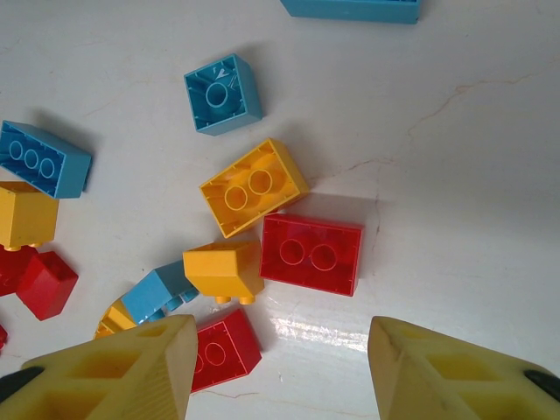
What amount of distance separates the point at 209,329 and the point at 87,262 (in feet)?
0.390

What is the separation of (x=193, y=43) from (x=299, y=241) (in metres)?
0.136

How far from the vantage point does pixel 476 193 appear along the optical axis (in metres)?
0.159

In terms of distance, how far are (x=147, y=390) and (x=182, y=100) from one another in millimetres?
182

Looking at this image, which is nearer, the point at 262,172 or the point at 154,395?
the point at 154,395

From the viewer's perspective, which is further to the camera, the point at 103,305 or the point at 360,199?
the point at 103,305

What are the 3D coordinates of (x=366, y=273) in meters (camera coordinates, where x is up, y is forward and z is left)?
(-0.033, 0.179, -0.046)

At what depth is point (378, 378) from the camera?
0.279 feet

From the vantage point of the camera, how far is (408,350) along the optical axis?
0.071 metres

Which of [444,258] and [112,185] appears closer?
[444,258]

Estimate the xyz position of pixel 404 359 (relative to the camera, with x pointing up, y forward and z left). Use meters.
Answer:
(-0.030, 0.070, -0.026)

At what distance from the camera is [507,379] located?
6.1 centimetres

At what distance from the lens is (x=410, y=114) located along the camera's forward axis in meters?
0.167

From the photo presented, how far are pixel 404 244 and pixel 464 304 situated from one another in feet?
0.128

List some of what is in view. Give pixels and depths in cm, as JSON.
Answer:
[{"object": "yellow-orange brick", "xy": [254, 186], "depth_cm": 17.4}, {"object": "loose red brick", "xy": [311, 254], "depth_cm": 16.6}]

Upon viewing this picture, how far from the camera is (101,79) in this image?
0.231m

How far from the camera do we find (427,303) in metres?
0.170

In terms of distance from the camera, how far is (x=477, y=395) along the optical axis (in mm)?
58
